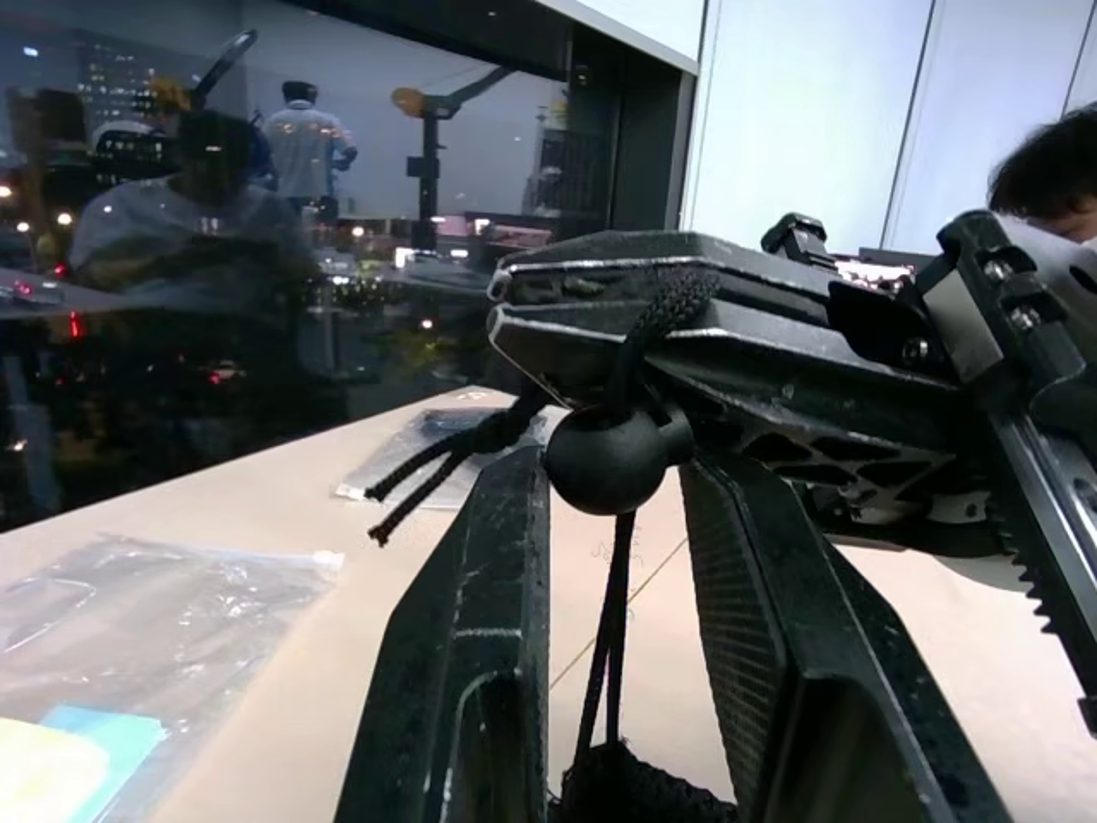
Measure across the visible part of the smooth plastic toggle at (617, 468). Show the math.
True size ≈ 1.2 cm
Endpoints: (616, 425), (620, 514)
Size in pixels = sqrt((620 - 616)^2 + (514 - 425)^2) = 89 px
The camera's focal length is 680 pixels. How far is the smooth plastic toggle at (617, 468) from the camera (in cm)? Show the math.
Distance = focal length * true size / size in pixels = 680 * 1.2 / 89 = 9.2 cm
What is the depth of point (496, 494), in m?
0.081
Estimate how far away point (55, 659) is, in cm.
32.4
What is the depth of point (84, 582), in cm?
38.5
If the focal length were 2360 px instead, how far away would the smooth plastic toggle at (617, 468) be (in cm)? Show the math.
Distance = focal length * true size / size in pixels = 2360 * 1.2 / 89 = 31.8 cm
